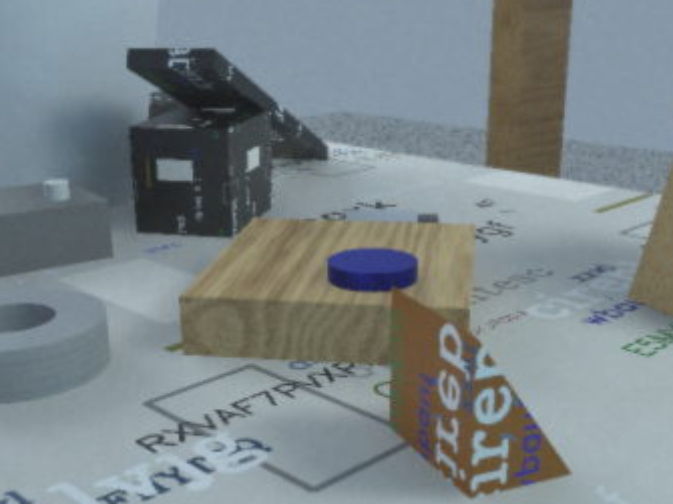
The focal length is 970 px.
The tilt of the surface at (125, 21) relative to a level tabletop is 81 degrees.
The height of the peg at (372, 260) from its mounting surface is 0.7 cm.
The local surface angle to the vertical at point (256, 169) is 0 degrees.
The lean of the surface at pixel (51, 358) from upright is 0 degrees.
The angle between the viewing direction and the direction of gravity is 74 degrees.
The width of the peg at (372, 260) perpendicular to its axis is 3.5 cm.
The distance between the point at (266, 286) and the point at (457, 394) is 12.5 cm.
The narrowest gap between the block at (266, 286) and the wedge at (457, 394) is 3.3 cm.
